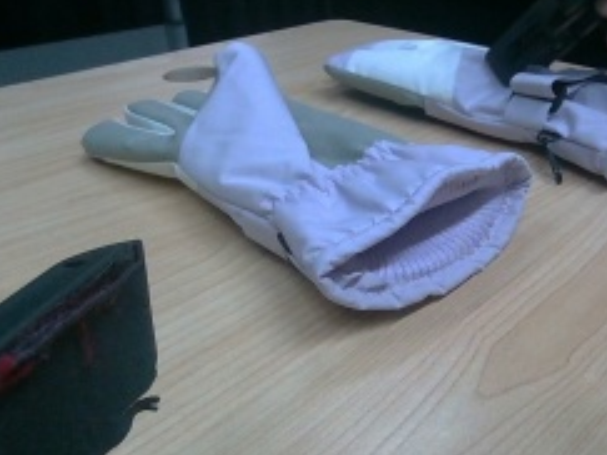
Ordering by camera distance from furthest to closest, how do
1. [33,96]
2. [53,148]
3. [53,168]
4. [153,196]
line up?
[33,96], [53,148], [53,168], [153,196]

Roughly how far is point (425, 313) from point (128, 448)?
0.107m

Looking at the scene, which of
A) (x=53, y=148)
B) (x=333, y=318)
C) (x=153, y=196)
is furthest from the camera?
(x=53, y=148)

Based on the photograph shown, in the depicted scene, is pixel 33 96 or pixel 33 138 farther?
pixel 33 96

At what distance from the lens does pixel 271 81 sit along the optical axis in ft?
0.930

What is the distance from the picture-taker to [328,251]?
0.587ft

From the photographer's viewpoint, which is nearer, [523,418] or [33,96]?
[523,418]

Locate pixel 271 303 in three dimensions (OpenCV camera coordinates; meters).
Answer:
(-0.012, 0.029, 0.210)

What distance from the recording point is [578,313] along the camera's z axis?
0.189 m

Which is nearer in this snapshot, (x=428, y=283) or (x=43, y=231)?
(x=428, y=283)

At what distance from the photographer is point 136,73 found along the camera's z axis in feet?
1.651

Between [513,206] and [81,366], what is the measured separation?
0.200 meters

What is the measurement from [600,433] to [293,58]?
1.465 feet

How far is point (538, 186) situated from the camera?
27.6 cm

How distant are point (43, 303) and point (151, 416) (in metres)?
0.107

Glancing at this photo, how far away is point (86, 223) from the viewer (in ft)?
0.899

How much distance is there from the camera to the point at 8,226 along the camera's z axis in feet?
0.911

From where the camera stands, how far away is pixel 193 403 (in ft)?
0.559

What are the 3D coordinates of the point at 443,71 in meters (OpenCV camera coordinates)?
(0.092, -0.102, 0.350)

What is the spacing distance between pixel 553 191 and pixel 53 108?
0.359 meters

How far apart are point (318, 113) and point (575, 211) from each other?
15.4 centimetres

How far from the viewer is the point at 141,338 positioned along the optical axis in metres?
0.090

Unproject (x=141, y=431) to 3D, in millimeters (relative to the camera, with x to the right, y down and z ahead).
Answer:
(-47, 60, 163)
